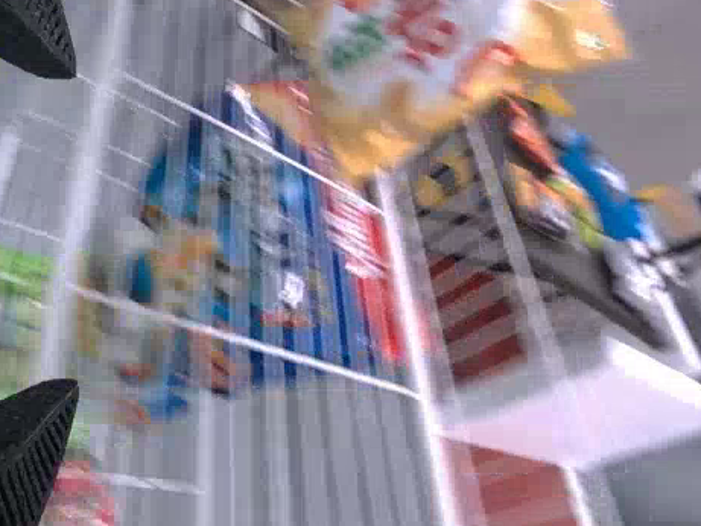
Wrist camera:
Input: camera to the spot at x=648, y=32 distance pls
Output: The range from the camera to the spot at x=648, y=32 is 1.77 m.
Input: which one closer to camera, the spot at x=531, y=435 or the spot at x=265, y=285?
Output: Measured from the camera, the closer of the spot at x=531, y=435 and the spot at x=265, y=285 is the spot at x=265, y=285.
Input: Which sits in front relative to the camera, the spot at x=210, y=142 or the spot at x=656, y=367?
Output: Out of the spot at x=210, y=142 and the spot at x=656, y=367, closest to the camera is the spot at x=210, y=142.
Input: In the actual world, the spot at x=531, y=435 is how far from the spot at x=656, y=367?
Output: The actual distance between the spot at x=531, y=435 and the spot at x=656, y=367 is close to 0.44 m.
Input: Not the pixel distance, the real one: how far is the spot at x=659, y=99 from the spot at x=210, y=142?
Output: The distance separating the spot at x=659, y=99 and the spot at x=210, y=142 is roughly 1.87 m.
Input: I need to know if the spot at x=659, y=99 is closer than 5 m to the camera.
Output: yes
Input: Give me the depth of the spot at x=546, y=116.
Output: The photo places the spot at x=546, y=116 at a depth of 1.74 m.
